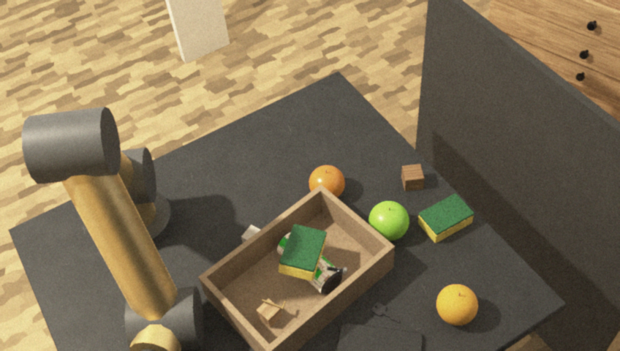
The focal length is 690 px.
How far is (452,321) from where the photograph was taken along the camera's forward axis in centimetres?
119.2

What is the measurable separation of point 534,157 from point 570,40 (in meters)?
0.674

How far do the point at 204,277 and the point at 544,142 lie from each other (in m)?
0.818

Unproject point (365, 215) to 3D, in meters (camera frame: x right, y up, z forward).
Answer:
(0.113, -0.081, 1.388)

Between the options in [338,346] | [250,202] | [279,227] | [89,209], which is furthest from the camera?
[250,202]

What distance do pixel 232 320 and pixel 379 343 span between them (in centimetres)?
26.5

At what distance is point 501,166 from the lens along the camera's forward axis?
1.733m

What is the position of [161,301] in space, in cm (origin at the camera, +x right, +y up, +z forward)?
(-24.6, -20.9, 113.8)

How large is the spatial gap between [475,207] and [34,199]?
1509 millimetres

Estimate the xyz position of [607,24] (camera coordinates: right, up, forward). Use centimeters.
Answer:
(84.5, 42.9, 194.9)

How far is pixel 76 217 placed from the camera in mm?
1431

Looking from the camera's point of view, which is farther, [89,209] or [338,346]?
[338,346]

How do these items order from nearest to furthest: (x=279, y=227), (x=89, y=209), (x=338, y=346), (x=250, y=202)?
(x=89, y=209) → (x=338, y=346) → (x=279, y=227) → (x=250, y=202)

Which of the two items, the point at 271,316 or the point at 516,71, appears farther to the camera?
the point at 516,71

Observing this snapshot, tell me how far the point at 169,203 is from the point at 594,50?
1372 millimetres

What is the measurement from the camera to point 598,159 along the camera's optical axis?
55.28 inches

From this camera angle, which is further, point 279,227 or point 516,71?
point 516,71

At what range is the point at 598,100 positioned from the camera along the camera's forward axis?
2408 mm

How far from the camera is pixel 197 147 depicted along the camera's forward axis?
5.026 ft

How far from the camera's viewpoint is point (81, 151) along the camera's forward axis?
3.274ft

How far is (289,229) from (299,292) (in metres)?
0.129

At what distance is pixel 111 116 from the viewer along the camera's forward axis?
3.506 ft

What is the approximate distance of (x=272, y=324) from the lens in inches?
48.90
